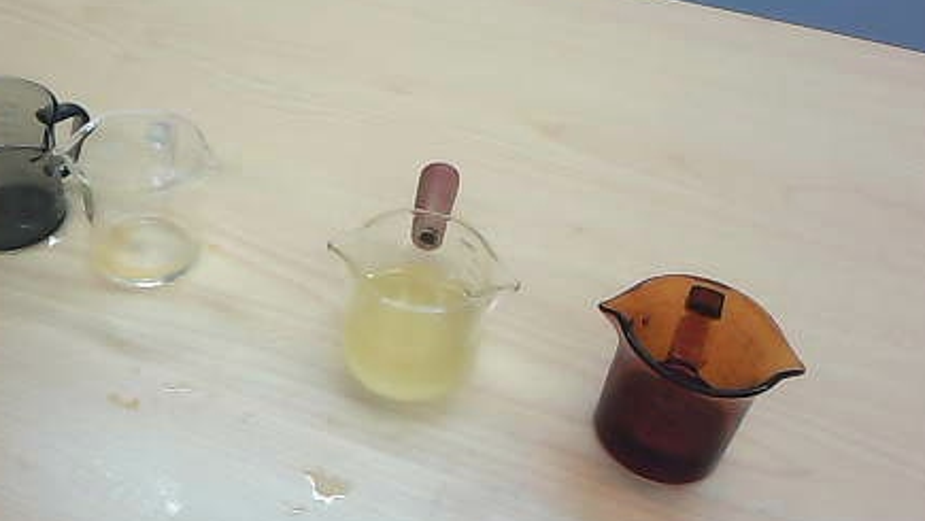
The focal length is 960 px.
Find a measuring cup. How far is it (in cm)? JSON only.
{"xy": [422, 300], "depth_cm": 41.7}
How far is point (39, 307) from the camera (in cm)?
43.1
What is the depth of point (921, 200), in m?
0.524
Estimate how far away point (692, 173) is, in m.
0.532
